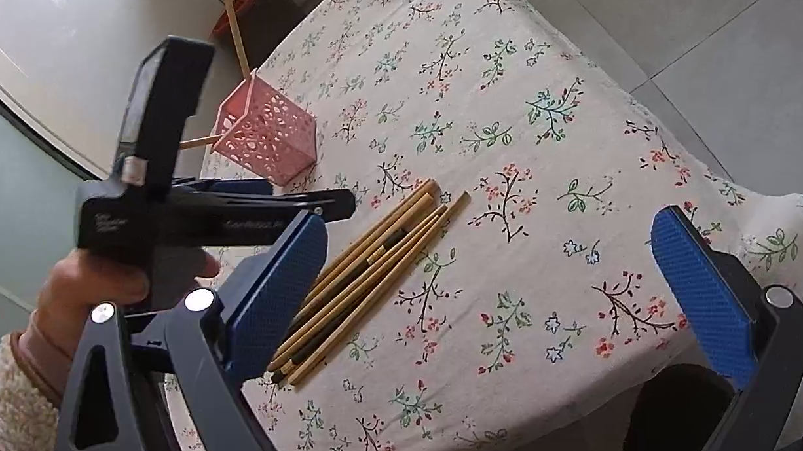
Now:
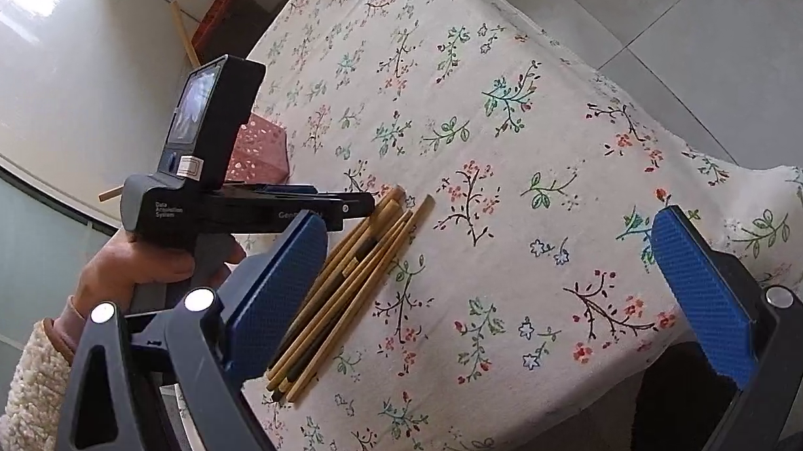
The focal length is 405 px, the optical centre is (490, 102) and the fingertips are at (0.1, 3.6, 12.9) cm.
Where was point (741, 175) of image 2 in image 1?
[756, 199]
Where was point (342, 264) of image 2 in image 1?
[367, 252]
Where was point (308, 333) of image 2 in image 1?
[322, 317]
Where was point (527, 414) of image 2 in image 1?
[544, 406]
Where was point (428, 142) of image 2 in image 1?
[468, 143]
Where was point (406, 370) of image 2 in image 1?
[424, 358]
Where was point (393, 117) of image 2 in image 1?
[433, 117]
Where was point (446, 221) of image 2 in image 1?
[481, 218]
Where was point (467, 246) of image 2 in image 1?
[501, 242]
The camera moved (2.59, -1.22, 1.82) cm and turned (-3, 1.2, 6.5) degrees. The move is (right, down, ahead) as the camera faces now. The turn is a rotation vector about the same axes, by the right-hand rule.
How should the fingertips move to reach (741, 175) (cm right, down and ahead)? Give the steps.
In image 1: (756, 199)
Lens distortion: too large to triangulate
Depth by eye ≈ 21.3 cm
Right of the camera ≈ 15.6 cm
Down from the camera ≈ 4.5 cm
Offset = (right, down, depth) - fingertips = (15.6, 4.5, 21.3) - (0.1, 3.6, 12.9) = (15.5, 0.9, 8.4) cm
Between the fingers? no
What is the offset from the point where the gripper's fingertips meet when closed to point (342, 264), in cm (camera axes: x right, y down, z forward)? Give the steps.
In image 1: (367, 252)
Lens distortion: too large to triangulate
Depth by eye ≈ 28.5 cm
Right of the camera ≈ -11.6 cm
Down from the camera ≈ 12.8 cm
Offset = (right, down, depth) - fingertips = (-11.6, 12.8, 28.5) - (0.1, 3.6, 12.9) = (-11.7, 9.2, 15.6) cm
Between the fingers? no
